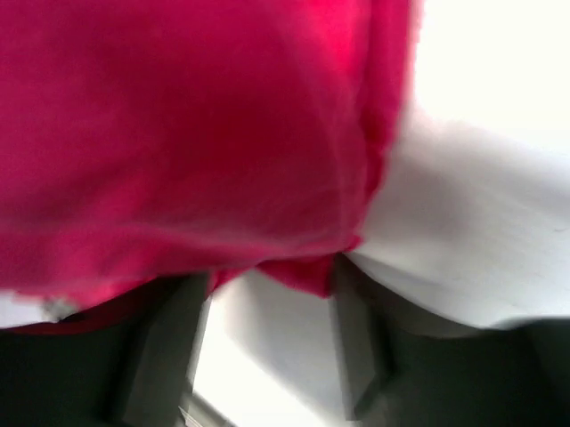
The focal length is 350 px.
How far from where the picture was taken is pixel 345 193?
5.02 inches

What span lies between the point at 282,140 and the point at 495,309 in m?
0.097

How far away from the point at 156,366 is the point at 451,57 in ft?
0.414

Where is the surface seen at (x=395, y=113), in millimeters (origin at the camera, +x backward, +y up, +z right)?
(-120, 36, 38)

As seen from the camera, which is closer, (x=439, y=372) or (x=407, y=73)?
(x=439, y=372)

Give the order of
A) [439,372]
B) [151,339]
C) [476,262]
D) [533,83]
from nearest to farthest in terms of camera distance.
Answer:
[439,372] → [151,339] → [533,83] → [476,262]

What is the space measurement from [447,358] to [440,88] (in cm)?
9.8

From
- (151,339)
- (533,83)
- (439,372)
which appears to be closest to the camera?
(439,372)

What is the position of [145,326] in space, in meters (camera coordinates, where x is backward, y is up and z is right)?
(-0.079, -0.025, -0.032)

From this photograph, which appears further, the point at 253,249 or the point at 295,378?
the point at 295,378

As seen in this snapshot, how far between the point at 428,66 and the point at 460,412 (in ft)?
0.346

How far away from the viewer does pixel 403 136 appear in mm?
124

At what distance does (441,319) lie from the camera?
78 mm

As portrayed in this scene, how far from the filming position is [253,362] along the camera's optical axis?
0.187m

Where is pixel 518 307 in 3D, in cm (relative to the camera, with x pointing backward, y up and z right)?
(-12.2, -3.1, 8.2)

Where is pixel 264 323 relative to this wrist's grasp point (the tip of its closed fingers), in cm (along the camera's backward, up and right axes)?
(-2.7, -3.6, -0.4)

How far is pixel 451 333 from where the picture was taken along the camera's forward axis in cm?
6.4

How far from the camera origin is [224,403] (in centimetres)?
20.7

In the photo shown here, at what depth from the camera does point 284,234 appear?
13.0cm

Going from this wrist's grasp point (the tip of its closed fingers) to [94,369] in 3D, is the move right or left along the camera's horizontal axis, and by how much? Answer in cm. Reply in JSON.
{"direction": "left", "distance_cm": 2.6}

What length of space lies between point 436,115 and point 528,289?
6.8 cm

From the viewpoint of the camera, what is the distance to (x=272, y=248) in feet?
0.444

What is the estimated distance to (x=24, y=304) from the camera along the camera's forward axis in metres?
0.284

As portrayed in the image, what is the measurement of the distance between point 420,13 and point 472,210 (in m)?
0.067

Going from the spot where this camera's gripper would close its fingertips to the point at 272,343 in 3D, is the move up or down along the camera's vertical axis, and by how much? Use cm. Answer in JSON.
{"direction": "down", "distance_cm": 4.7}

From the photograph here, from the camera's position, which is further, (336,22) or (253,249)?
(253,249)

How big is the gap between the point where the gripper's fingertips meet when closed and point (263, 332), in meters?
0.051
